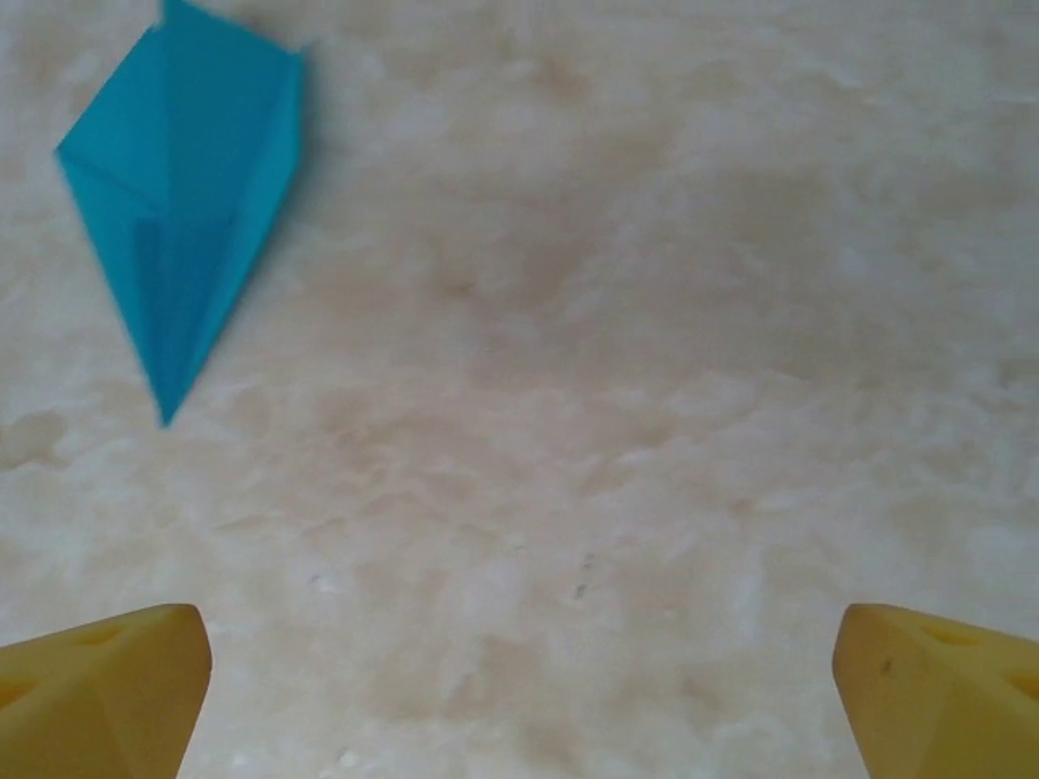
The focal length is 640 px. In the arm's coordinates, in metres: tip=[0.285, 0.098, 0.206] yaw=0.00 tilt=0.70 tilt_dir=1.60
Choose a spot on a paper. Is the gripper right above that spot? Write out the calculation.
Paper: pixel (189, 179)
Spot straight below the gripper: (529, 586)
Error right in the picture ≈ -0.160 m
Error up in the picture ≈ 0.186 m
Picture right, in the arm's axes = (cos(yaw), sin(yaw)) = (cos(0.00), sin(0.00)) = (1.000, 0.000)
Picture up, in the arm's axes = (-sin(yaw), cos(yaw)) = (0.000, 1.000)
Move = error right × picture right + error up × picture up = -0.160 × (1.000, 0.000) + 0.186 × (0.000, 1.000) = (-0.160, 0.186) m
New position = tip + move = (0.285, 0.098) + (-0.160, 0.186) = (0.125, 0.284) m
Length of the move = √((-0.160)² + 0.186²) = 0.245 m
Lined up (within 0.02 m)? 0.245 ≥ 0.02, so no
